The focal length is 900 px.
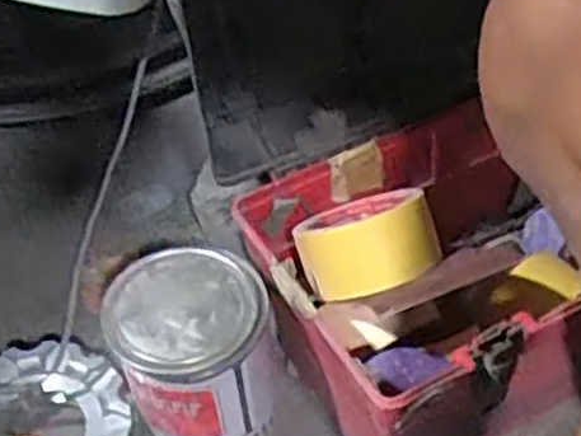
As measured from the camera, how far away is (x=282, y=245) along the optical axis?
25.70 inches

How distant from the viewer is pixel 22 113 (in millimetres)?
864

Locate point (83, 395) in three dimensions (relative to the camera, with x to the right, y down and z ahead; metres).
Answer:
(-0.146, 0.127, 0.652)

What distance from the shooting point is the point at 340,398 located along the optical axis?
1.907 feet

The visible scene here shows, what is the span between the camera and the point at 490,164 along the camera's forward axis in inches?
27.71

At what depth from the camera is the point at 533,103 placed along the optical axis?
0.396 m

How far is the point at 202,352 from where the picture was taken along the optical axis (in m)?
0.568

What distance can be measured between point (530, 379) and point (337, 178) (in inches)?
8.05

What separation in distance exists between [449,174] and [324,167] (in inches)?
4.56

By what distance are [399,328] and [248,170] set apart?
150mm

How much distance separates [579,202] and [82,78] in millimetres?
584

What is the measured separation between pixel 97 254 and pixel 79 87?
0.608ft

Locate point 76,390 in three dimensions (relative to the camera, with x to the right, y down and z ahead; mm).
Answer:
(-152, 124, 656)

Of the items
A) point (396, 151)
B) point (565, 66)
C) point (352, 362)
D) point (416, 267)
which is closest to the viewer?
point (565, 66)

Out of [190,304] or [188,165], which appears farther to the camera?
[188,165]

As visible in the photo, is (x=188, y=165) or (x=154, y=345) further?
(x=188, y=165)

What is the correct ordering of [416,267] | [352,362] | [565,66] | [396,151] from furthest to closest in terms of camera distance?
[396,151] > [416,267] > [352,362] > [565,66]

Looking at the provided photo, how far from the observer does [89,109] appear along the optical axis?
33.88 inches

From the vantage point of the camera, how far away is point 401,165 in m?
0.661

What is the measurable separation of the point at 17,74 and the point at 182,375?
1.366 feet

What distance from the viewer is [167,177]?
798 mm

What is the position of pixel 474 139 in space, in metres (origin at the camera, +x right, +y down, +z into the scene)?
(0.142, -0.061, 0.684)

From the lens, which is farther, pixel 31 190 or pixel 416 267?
pixel 31 190
